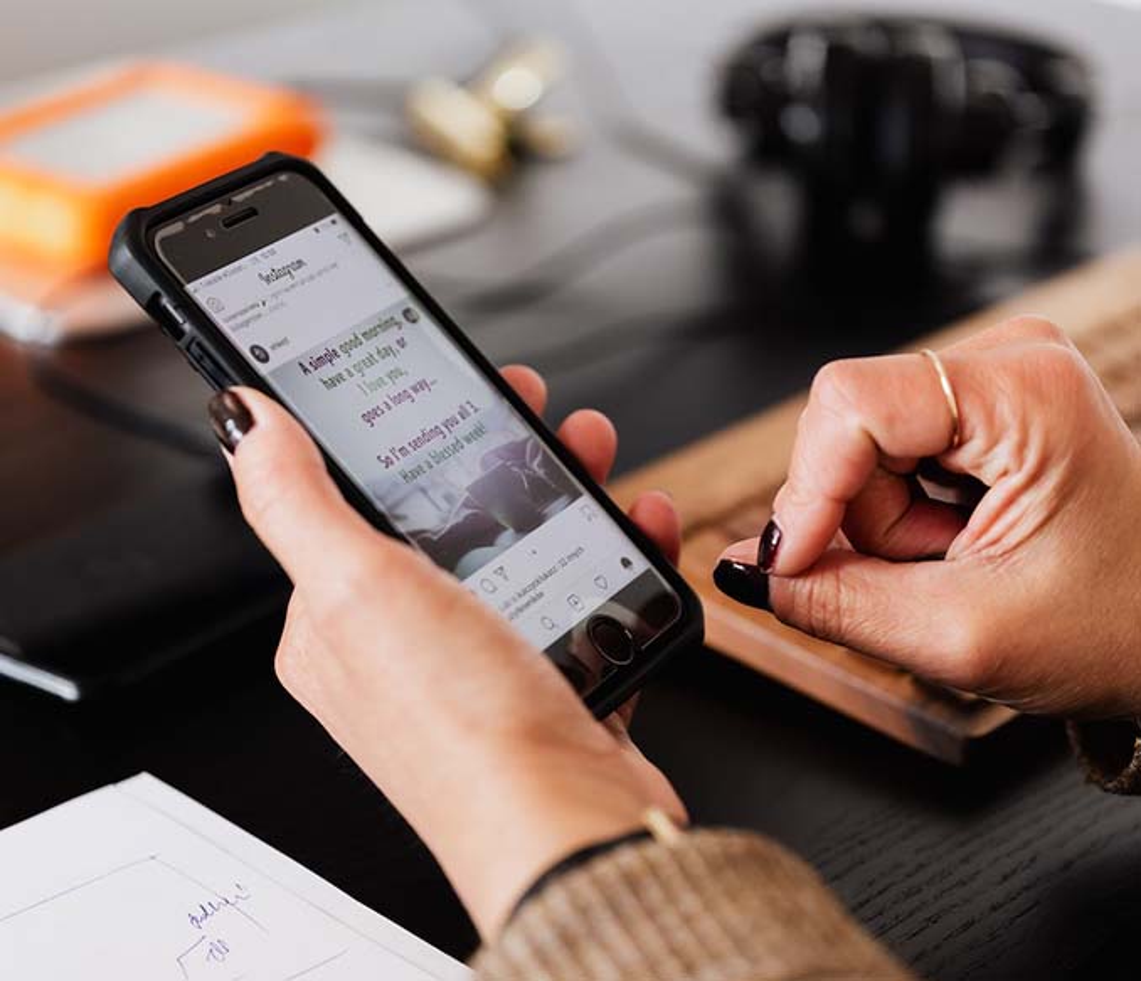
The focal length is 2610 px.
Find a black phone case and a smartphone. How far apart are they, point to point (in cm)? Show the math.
Black phone case: pixel (236, 371), depth ≈ 52.9 cm
Smartphone: pixel (404, 416), depth ≈ 54.5 cm
Gap in the image plane ≈ 3.4 cm
Depth gap = 54.5 - 52.9 = 1.6 cm
Distance = sqrt(gap in the image plane^2 + depth gap^2) = sqrt(3.4^2 + 1.6^2) = 3.8 cm
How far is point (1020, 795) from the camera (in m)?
0.552
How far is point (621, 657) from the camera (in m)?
0.542
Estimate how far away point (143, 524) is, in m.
0.627
